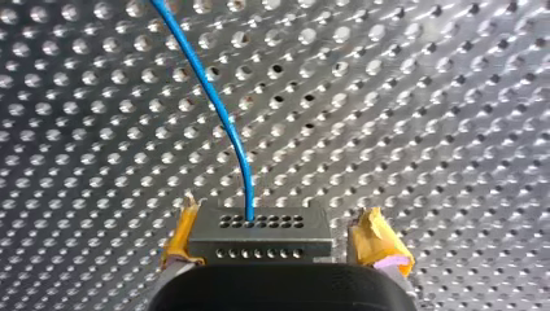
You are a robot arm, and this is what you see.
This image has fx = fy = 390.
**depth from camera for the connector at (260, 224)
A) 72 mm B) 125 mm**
B

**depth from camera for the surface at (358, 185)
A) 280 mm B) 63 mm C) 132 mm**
A

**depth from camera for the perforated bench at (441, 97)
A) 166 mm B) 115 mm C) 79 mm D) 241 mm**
D

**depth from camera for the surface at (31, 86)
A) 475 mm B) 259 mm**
B

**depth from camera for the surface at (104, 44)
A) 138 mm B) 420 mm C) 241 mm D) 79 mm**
C

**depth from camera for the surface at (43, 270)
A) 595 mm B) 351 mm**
B

